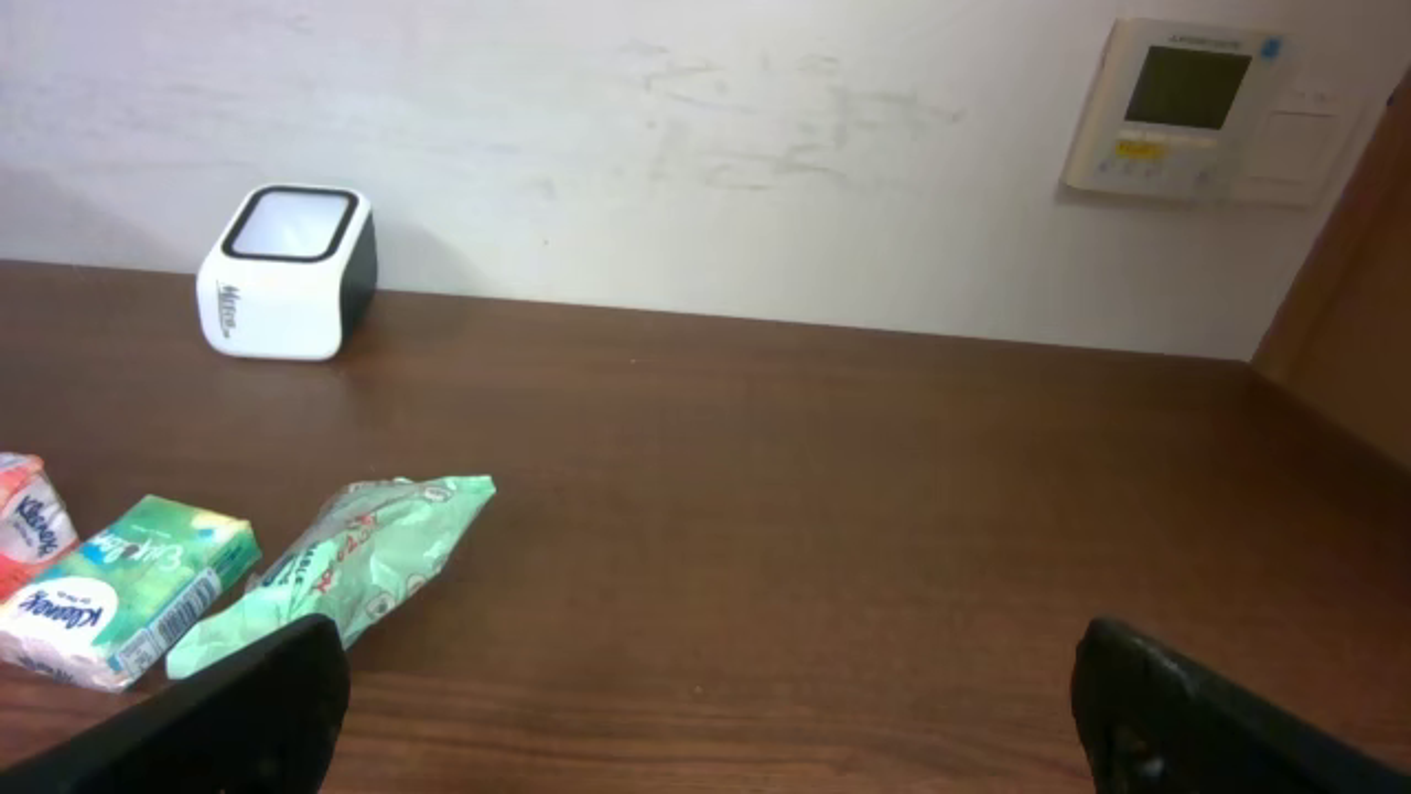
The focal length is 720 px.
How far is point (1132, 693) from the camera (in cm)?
8.2
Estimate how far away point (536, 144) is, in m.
0.573
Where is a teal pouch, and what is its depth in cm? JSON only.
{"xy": [375, 548], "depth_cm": 28.9}
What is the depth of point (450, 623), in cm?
30.8
